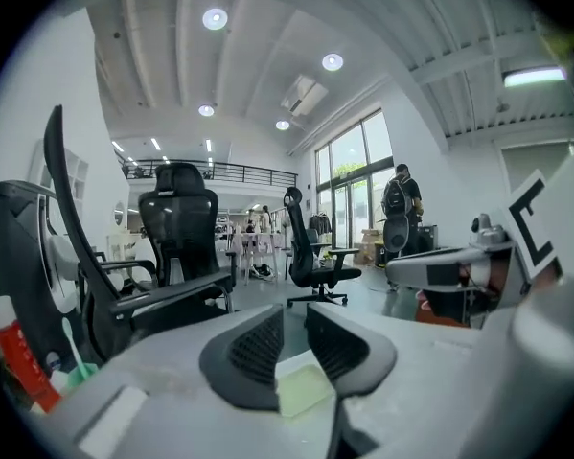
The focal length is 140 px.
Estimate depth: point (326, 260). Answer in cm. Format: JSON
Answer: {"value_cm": 124}
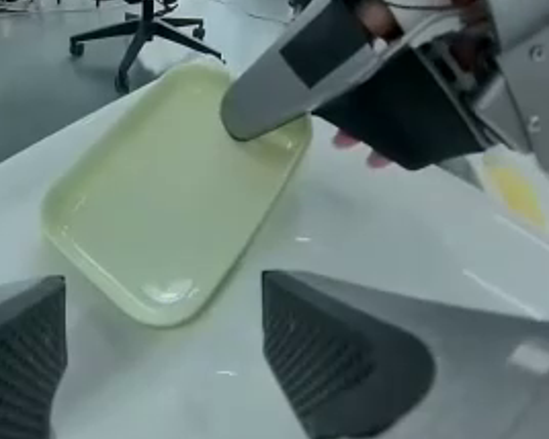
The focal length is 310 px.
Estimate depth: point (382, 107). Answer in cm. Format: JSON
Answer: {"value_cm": 15}
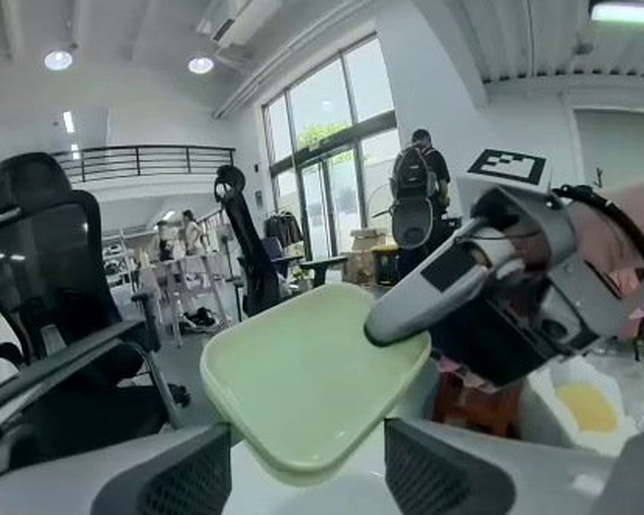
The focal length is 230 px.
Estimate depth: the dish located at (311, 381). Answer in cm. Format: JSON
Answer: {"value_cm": 12}
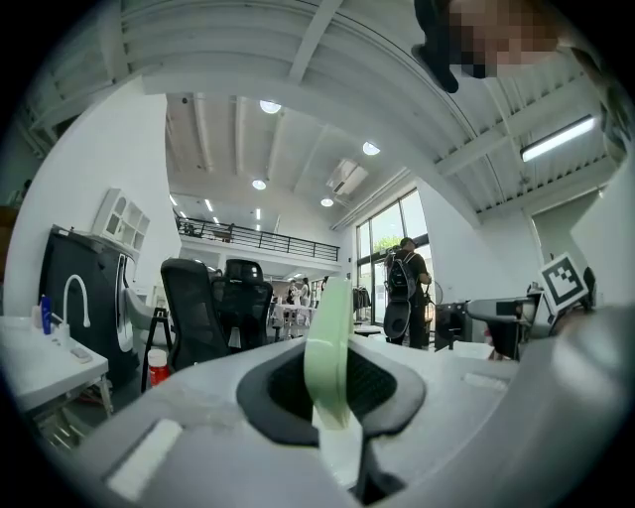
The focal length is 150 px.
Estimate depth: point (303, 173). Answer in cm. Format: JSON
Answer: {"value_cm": 543}
